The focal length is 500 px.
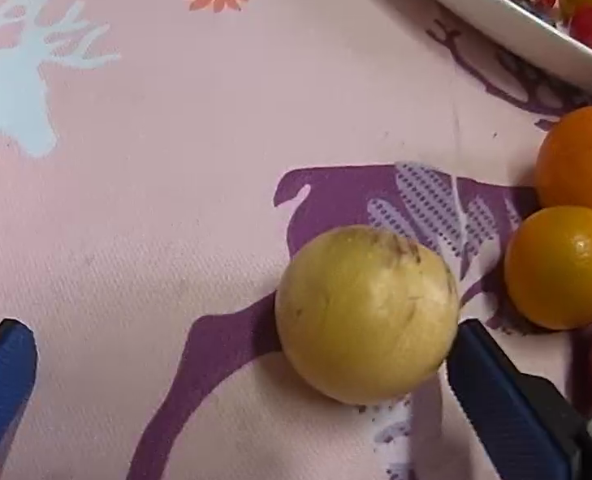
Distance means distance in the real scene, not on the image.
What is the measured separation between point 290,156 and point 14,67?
106 mm

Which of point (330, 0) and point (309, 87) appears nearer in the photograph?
point (309, 87)

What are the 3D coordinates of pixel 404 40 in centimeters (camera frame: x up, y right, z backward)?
(8.6, 4.9, -20.3)

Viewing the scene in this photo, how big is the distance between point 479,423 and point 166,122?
0.414ft

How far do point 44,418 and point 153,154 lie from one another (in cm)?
8.4

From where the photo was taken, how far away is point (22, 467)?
9.4 cm

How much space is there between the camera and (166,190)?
141 mm

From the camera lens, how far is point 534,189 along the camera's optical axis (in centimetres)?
17.1

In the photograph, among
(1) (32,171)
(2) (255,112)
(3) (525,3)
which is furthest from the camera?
(3) (525,3)

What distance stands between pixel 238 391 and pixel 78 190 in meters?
0.073

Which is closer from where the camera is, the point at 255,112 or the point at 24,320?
the point at 24,320

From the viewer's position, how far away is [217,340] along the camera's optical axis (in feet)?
0.400

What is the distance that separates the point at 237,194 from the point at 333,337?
62 millimetres

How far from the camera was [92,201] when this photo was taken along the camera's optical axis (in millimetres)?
134

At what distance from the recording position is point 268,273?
0.134 meters

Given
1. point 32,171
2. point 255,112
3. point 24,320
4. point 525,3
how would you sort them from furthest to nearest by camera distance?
point 525,3 > point 255,112 > point 32,171 > point 24,320

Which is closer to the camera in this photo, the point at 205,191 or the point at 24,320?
the point at 24,320

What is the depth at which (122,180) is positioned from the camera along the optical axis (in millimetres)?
140

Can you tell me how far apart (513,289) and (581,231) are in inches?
1.02

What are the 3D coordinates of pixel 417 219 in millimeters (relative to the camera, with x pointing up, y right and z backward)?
(6, 38, -154)

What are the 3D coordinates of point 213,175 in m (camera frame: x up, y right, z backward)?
(0.019, -0.025, -0.147)

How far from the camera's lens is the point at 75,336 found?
11.3 cm

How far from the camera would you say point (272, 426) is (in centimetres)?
11.4
